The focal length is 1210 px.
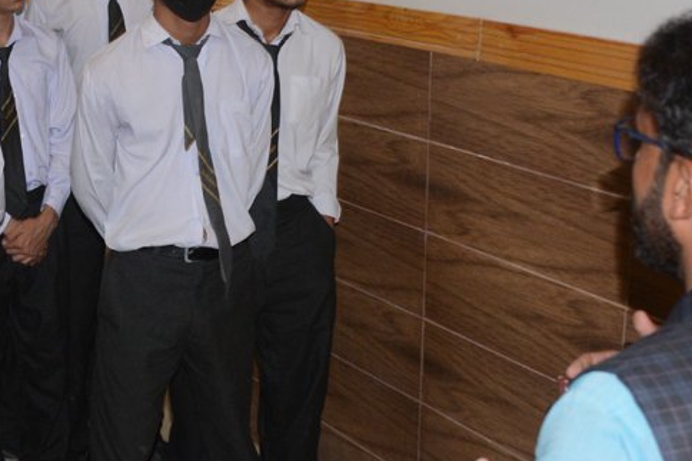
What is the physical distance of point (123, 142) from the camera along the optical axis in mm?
3045

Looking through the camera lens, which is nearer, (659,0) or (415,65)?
(659,0)

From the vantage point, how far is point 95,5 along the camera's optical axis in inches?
167

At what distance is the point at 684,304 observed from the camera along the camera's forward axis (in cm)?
145

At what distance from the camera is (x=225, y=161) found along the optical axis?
3073 mm

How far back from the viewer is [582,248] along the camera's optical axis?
9.88 ft

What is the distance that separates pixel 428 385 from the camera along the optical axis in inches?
141

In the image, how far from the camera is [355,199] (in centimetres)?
371

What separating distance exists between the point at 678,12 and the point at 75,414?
2287mm

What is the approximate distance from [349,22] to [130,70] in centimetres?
86

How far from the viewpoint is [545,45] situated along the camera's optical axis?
118 inches

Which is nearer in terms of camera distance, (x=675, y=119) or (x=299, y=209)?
(x=675, y=119)

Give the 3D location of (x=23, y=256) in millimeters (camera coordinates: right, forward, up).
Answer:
(-952, 3481, -79)

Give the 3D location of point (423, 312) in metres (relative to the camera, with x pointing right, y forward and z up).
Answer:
(0.22, 3.54, -0.24)

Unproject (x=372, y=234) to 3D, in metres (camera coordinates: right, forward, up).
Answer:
(0.07, 3.67, -0.01)

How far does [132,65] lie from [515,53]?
953 millimetres

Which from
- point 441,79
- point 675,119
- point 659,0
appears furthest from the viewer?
point 441,79

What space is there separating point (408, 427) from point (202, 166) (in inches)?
44.7

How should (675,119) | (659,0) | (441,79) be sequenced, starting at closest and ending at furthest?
(675,119), (659,0), (441,79)

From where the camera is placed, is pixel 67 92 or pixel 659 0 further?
pixel 67 92

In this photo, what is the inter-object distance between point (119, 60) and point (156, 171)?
299 millimetres

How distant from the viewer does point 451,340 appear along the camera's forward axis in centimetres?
346

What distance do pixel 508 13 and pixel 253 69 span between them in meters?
0.65
